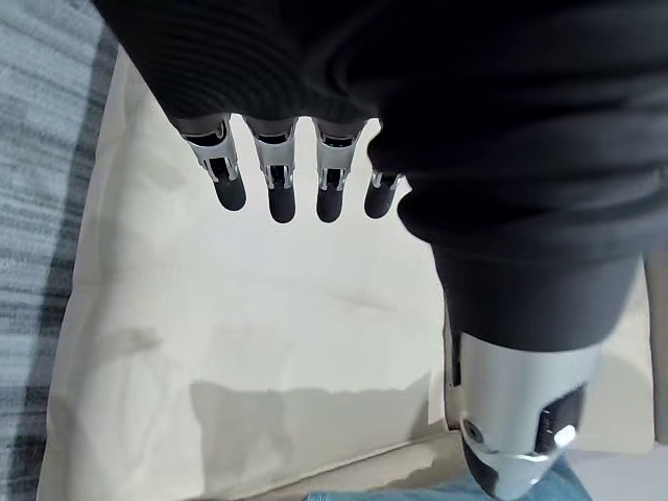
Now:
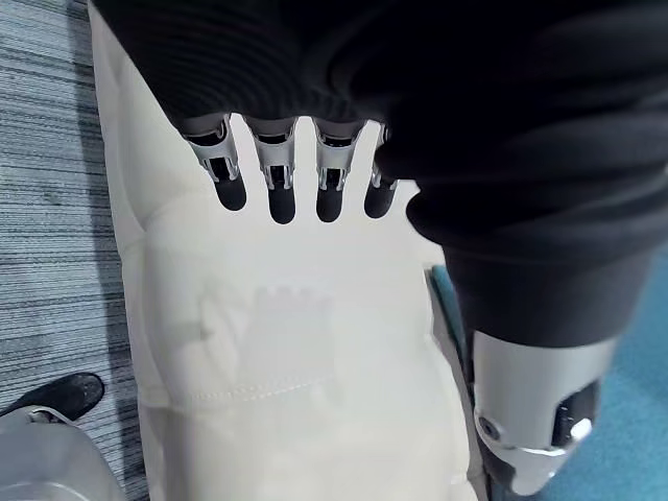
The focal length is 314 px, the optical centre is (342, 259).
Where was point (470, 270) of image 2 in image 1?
on the gripper
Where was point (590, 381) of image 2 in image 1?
on the gripper
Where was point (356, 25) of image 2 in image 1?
on the gripper
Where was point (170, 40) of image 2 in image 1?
on the gripper
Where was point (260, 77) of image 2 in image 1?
on the gripper
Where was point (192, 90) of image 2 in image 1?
on the gripper
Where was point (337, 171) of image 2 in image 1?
on the gripper
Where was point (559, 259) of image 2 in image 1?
on the gripper
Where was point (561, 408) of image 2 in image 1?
on the gripper
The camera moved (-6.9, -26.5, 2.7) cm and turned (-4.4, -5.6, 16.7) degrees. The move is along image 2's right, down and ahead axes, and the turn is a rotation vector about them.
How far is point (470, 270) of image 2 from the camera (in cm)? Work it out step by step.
In image 1: it moves with the camera, so can't triangulate
Depth ≈ 5.6 cm
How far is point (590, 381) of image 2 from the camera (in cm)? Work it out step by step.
In image 1: it moves with the camera, so can't triangulate
Depth ≈ 6.0 cm
